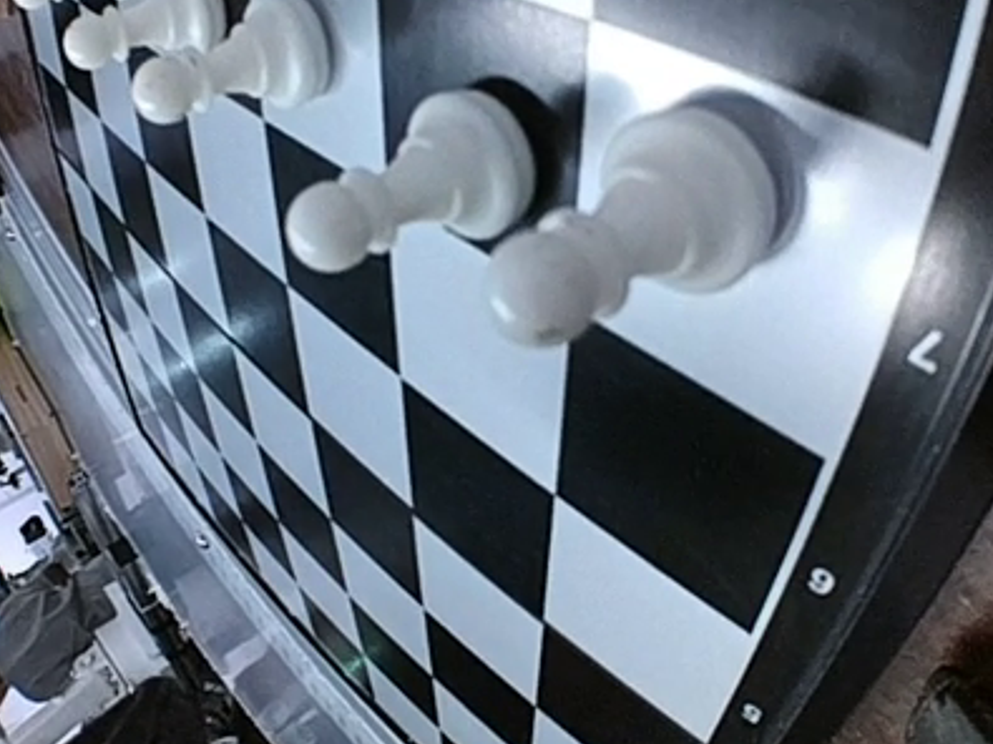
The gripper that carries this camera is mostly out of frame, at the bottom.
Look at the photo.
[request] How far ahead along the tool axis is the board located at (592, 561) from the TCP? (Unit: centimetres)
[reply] 3
